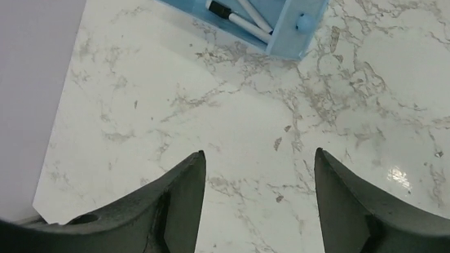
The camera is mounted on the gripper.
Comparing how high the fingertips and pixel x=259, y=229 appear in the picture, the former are higher.
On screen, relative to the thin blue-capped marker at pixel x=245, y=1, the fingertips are lower.
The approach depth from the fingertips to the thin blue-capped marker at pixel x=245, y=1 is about 247 mm.
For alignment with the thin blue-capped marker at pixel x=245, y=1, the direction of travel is left.
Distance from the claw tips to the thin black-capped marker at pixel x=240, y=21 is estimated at 243 mm.
